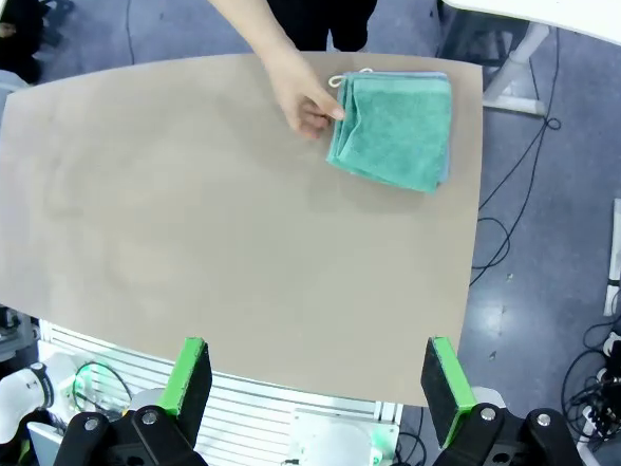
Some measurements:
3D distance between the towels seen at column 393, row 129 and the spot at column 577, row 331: 1.40 meters
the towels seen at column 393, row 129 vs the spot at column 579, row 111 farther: the spot at column 579, row 111
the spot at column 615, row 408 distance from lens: 1.18 meters
